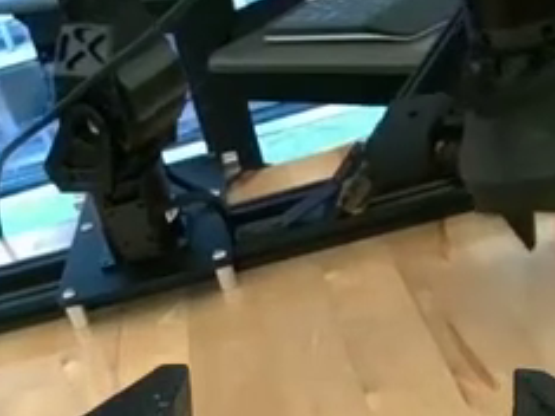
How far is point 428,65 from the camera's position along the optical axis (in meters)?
0.505

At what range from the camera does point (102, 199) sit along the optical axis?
0.513m

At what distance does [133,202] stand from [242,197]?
13.9 cm

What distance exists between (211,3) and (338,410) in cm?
57.0

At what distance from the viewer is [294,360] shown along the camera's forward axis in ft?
1.428

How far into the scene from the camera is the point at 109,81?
46.0cm

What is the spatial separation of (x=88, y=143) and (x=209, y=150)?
379 mm

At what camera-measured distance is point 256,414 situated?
1.311 feet

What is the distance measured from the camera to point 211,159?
0.686 m

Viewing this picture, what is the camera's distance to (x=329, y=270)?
514 mm

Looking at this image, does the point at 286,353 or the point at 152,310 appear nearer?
the point at 286,353

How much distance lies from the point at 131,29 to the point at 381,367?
0.248 meters

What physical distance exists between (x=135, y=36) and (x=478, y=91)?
0.695 feet

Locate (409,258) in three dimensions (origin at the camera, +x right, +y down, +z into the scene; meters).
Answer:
(0.087, 0.034, 0.506)

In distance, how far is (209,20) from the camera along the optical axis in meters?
0.849

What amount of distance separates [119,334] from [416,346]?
7.85 inches

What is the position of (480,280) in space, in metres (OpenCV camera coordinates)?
(0.124, 0.044, 0.465)

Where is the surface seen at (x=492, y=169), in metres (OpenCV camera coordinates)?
(0.100, -0.018, 0.358)

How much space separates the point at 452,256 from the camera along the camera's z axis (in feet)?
1.622
